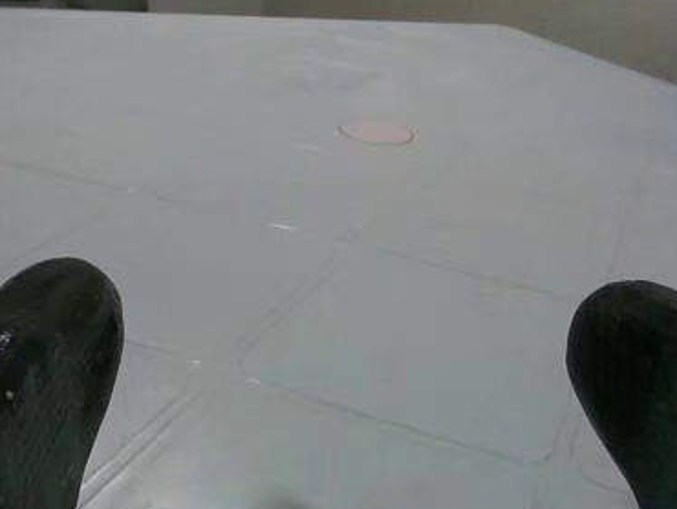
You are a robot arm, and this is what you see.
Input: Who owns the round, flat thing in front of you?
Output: I can't tell from the photo who owns it.
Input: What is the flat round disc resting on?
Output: The disc is on a pale, smooth surface with faint lines across it.
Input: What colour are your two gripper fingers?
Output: Very dark, almost black
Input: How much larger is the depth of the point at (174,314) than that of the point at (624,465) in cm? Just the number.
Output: 18.5
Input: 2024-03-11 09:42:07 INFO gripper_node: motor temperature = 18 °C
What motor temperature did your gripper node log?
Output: The logged motor temperature is 18 °C.
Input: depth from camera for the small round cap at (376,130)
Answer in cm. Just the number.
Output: 50.6
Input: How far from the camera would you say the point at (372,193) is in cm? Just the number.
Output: 40.9
